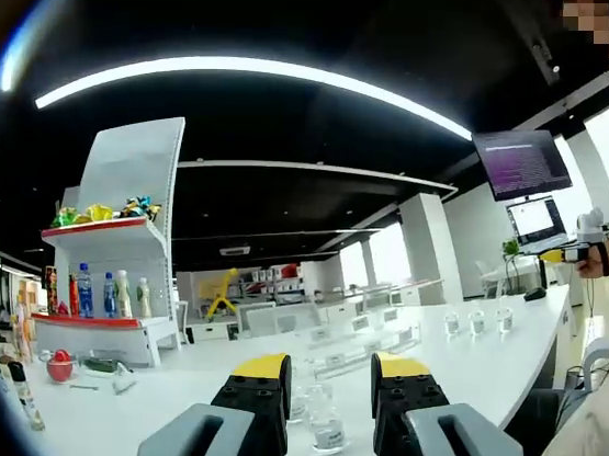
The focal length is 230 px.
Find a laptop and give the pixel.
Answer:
(538, 221)

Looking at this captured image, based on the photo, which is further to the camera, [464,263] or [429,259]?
[464,263]

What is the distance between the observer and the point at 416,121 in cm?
272.5

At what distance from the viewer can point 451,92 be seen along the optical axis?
6.948 feet

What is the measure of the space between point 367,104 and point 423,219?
287.8 cm

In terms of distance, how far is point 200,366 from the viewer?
2.068ft

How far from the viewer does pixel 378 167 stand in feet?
12.23

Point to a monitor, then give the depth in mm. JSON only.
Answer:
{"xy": [520, 163], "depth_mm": 730}

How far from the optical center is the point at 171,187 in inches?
44.04

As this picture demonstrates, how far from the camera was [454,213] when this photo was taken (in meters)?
4.89

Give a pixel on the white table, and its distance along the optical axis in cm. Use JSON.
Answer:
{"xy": [191, 397], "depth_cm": 37.3}

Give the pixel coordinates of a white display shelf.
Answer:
(114,249)

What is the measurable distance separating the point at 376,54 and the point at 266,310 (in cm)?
243.7

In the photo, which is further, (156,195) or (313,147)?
(313,147)

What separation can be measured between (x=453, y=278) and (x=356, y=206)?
2.67m

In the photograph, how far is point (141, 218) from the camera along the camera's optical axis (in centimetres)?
73.5

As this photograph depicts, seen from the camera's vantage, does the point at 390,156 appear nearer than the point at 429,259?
Yes

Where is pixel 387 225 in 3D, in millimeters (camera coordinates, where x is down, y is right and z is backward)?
(-86, 2154, -5763)

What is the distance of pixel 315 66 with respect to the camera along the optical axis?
1567mm

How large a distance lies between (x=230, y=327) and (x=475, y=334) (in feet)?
7.90

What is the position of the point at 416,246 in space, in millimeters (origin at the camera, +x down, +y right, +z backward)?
(367, 2371, -4531)

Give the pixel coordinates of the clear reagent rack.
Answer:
(350, 342)
